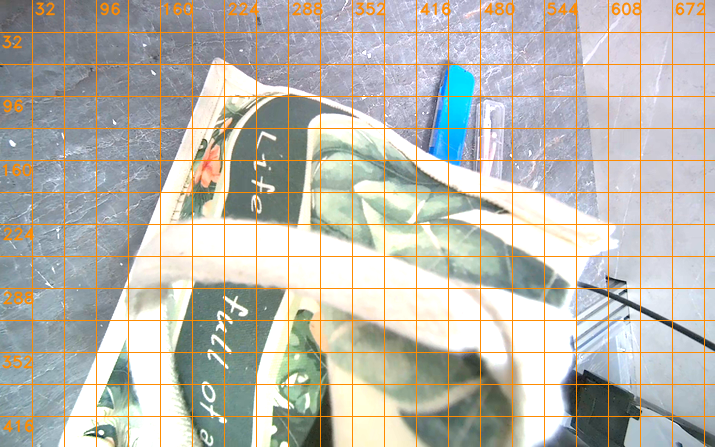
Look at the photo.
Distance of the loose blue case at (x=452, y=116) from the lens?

14.1 inches

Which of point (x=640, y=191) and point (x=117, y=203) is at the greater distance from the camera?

point (x=640, y=191)

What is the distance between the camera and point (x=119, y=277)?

9.6 inches

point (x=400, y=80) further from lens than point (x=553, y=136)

no

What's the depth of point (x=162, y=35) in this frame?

9.7 inches

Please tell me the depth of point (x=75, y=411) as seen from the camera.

9.1 inches

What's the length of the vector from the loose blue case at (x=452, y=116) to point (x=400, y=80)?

3.5 inches

